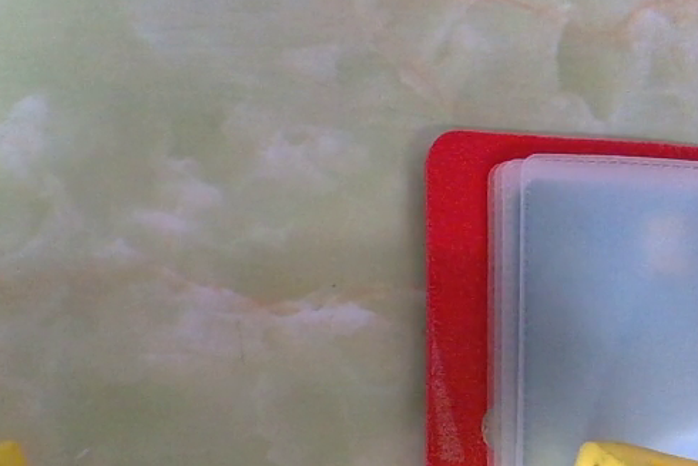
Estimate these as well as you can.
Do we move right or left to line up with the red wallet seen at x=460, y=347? Right.
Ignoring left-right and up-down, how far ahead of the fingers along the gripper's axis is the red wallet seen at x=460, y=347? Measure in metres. 0.015 m.
